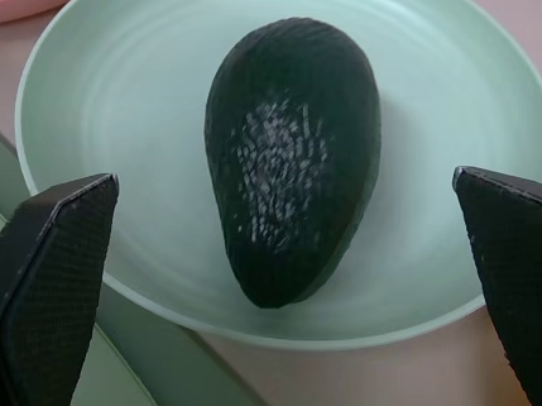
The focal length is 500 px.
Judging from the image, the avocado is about 0.087 m long.
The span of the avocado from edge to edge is 0.052 m.
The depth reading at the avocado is 0.140 m.
